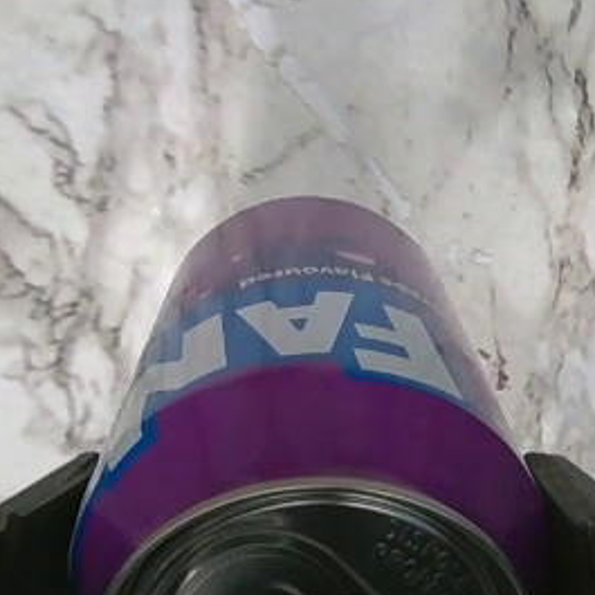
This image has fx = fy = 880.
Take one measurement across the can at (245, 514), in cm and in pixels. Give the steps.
Real span ≈ 5.9 cm
Opposite edges: (81, 514), (542, 514)
Span in the image = 542 − 81 = 461 px
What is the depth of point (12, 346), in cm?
25.3
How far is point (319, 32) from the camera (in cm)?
22.4
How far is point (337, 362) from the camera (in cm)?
11.3
